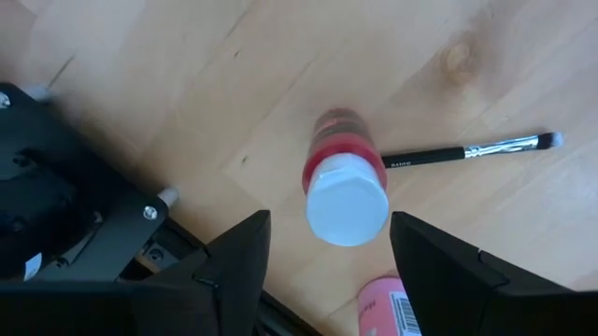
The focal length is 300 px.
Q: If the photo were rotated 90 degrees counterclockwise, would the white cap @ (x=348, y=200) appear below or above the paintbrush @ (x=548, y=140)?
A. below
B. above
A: A
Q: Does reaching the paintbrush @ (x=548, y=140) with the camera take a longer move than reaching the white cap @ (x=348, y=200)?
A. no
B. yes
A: B
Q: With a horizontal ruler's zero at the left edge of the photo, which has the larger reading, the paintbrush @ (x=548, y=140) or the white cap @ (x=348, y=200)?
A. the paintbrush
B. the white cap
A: A
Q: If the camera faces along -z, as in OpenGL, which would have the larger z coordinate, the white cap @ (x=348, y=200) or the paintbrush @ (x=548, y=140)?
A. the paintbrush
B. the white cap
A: B
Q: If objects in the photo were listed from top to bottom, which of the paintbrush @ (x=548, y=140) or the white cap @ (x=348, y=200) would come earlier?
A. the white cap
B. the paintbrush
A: B
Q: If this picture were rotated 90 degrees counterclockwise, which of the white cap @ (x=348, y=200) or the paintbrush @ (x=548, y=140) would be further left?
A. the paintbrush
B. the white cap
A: A
